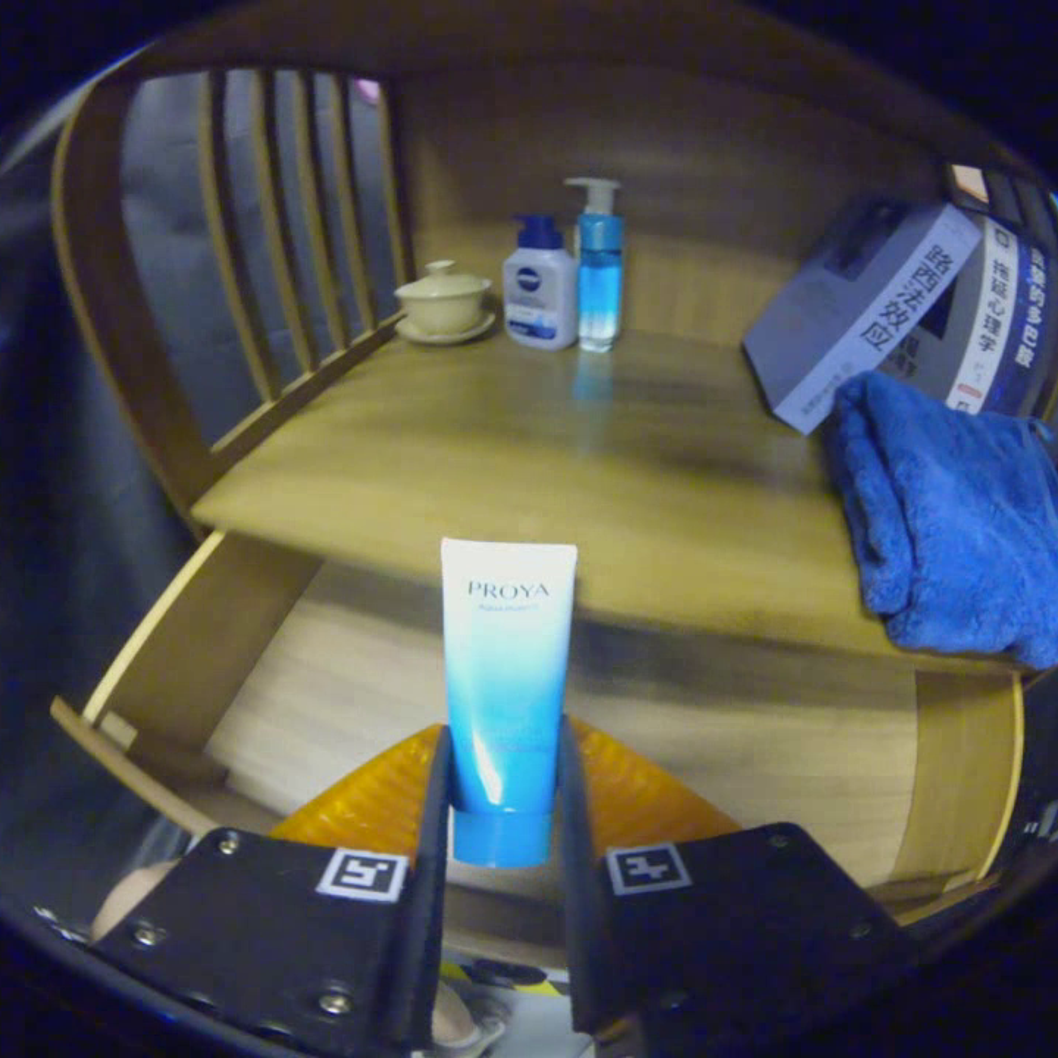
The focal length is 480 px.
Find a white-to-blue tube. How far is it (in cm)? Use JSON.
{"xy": [504, 578], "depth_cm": 13.1}
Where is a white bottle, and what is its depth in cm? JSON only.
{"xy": [537, 269], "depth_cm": 31.6}
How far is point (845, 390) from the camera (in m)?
0.233
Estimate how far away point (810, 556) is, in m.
0.211
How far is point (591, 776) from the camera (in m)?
0.103
